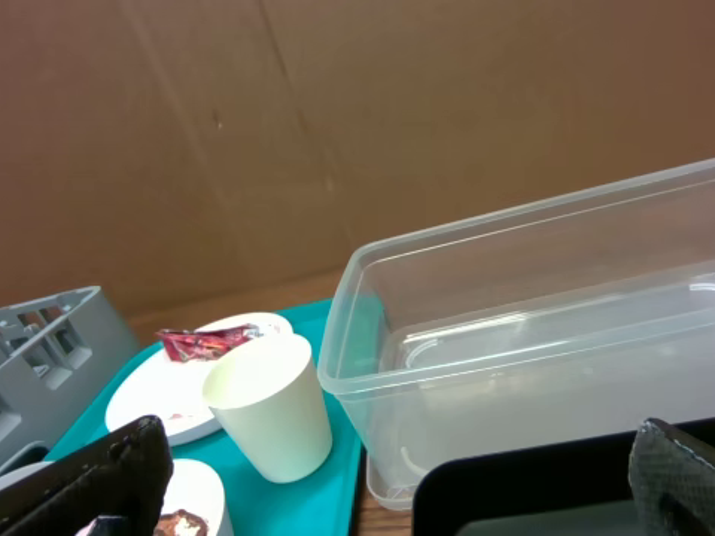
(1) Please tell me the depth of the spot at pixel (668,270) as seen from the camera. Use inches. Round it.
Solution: 15 in
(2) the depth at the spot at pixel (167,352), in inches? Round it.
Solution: 21 in
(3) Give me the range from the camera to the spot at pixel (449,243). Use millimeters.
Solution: 397 mm
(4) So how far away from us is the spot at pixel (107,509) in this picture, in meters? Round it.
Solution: 0.08 m
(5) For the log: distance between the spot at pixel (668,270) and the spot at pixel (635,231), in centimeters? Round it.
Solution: 5 cm
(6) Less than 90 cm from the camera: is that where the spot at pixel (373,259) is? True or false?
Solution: true
